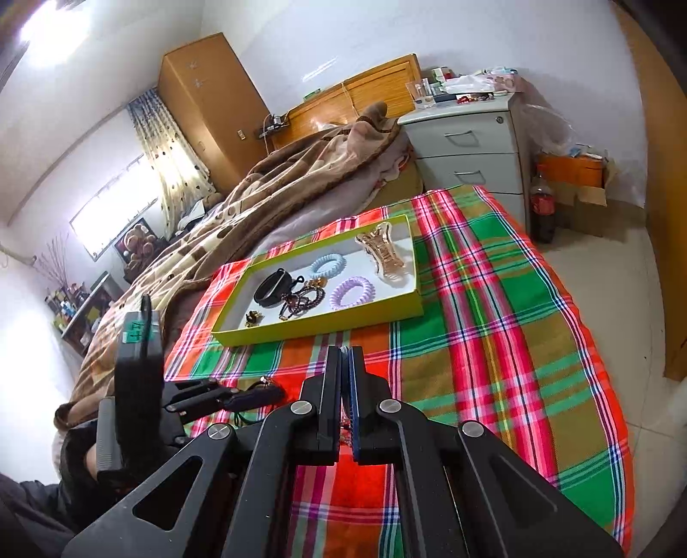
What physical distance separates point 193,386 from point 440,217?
36.3cm

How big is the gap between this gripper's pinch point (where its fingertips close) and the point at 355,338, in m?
0.136

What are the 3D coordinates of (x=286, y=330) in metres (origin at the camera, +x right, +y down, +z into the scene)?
(-0.062, 0.047, 0.288)

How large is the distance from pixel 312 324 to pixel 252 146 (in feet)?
6.959

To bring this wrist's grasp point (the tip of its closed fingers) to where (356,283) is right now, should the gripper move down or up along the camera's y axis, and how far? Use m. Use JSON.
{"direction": "up", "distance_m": 0.043}

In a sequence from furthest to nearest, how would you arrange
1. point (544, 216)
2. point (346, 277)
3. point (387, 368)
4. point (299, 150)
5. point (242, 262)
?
point (299, 150) > point (544, 216) > point (242, 262) > point (346, 277) > point (387, 368)

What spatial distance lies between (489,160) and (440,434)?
878 millimetres

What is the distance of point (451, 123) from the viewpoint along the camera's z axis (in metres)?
0.667

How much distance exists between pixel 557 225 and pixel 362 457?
1.201 m

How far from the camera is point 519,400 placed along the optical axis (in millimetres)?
146

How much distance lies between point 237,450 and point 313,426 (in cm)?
2.5

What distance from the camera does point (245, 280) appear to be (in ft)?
1.394

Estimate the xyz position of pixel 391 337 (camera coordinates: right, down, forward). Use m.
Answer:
(0.047, 0.047, 0.244)

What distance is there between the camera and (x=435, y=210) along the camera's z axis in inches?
14.42

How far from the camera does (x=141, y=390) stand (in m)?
0.096

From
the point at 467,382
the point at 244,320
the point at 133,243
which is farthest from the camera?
the point at 133,243

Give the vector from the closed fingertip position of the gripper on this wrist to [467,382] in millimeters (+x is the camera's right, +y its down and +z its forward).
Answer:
(95, 36, 48)

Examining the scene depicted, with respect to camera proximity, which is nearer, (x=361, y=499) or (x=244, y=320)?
(x=361, y=499)

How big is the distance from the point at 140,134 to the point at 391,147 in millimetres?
2522

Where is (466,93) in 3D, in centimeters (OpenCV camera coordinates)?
(44.2, -69.3, 67.2)

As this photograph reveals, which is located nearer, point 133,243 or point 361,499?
point 361,499

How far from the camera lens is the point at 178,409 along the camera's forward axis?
6.59 inches

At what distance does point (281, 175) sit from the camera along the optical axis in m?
1.188

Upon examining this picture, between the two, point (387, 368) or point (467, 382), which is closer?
point (467, 382)

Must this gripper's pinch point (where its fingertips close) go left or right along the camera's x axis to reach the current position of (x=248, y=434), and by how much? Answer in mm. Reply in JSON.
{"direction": "left", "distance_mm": 30}

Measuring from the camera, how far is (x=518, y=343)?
0.580 ft

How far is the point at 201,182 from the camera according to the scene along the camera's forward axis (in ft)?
7.500
